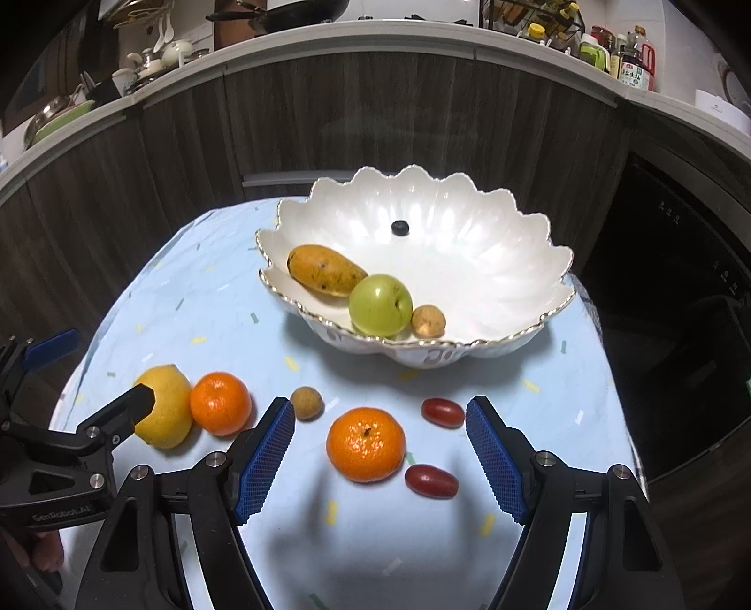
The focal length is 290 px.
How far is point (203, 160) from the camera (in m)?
0.61
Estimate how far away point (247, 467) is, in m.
0.07
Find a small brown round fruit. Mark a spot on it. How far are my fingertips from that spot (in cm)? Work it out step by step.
Where the fingertips would meet: at (382, 403), depth ≈ 12.9 cm
Small brown round fruit: at (428, 320), depth ≈ 21.6 cm
Ahead = object depth - fingertip depth = 21.6 - 12.9 = 8.7 cm
Right of the fingertips ≈ 3.5 cm
Down from the fingertips ≈ -3.9 cm
Distance = sqrt(ahead^2 + right^2 + down^2) = sqrt(8.7^2 + 3.5^2 + (-3.9)^2) = 10.2 cm
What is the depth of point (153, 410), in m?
0.14
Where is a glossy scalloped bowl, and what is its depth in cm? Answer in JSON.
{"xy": [473, 257], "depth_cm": 30.7}
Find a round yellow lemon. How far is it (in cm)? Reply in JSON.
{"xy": [165, 429], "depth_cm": 14.2}
